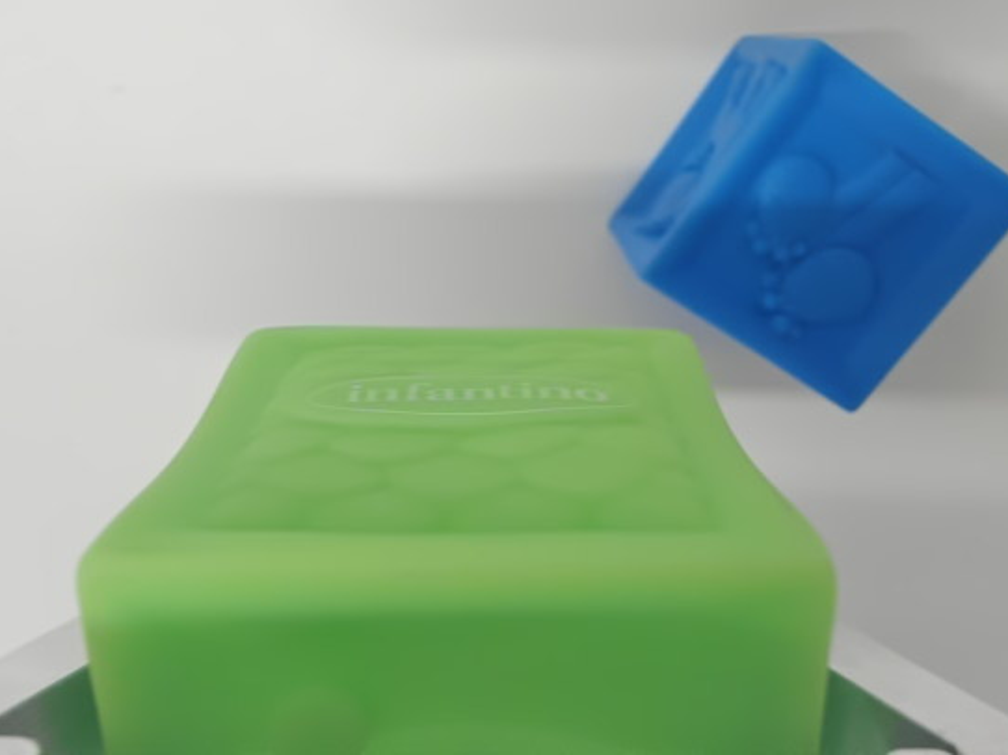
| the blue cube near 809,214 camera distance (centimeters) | 18 |
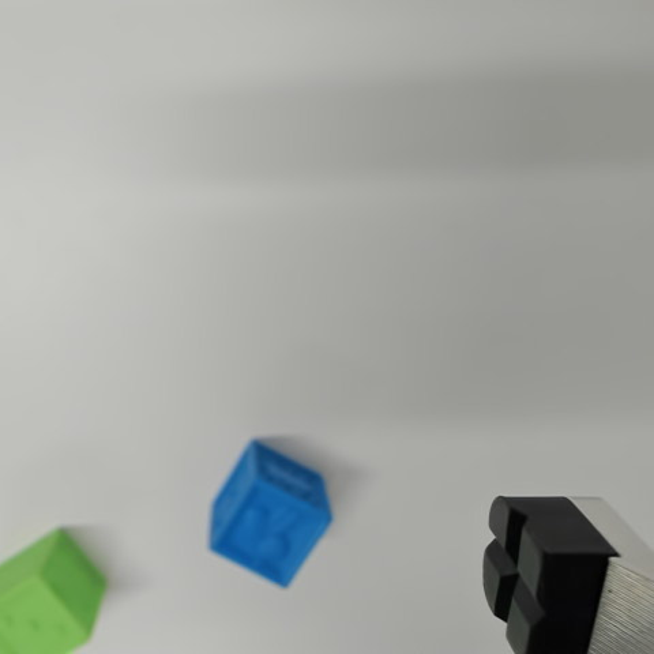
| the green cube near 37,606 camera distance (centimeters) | 41 |
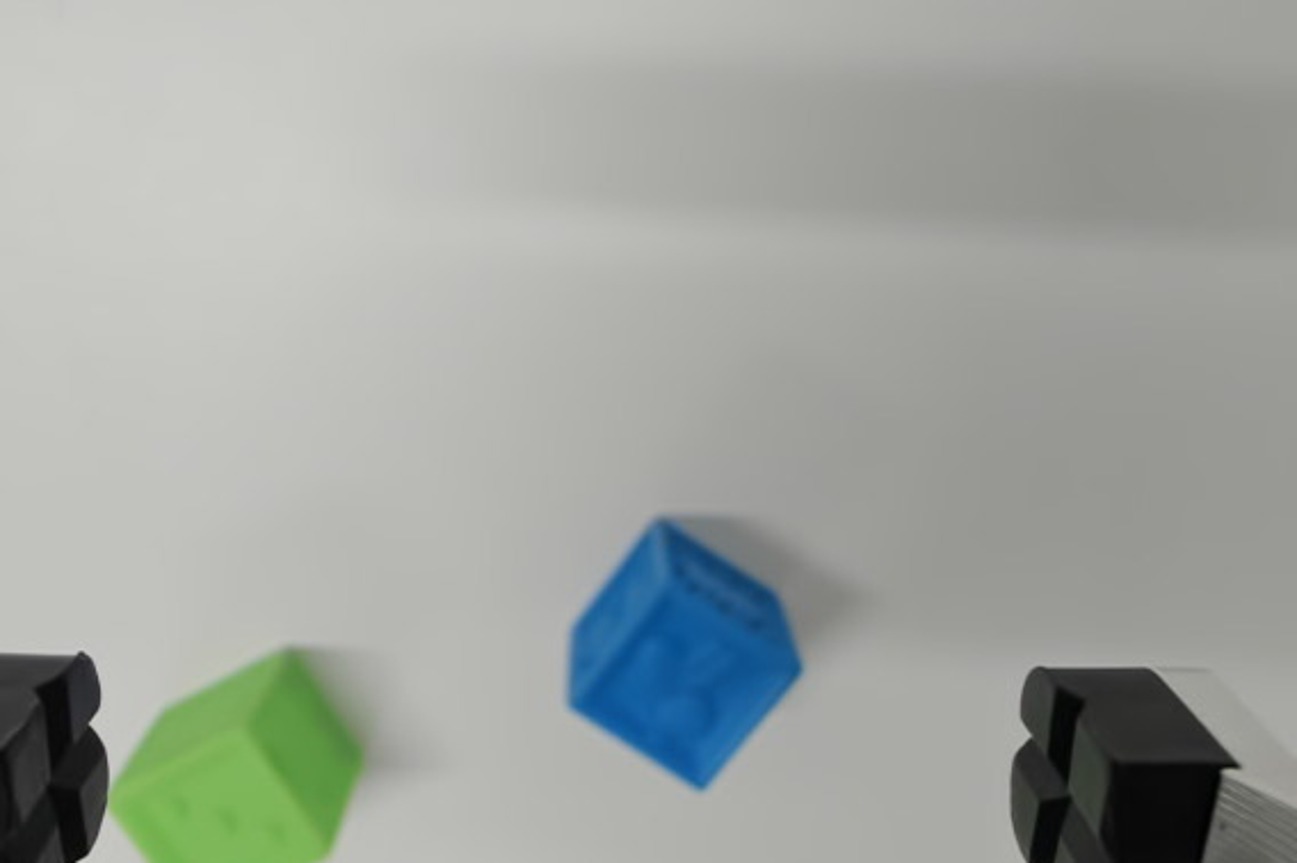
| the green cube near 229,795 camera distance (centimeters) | 37 |
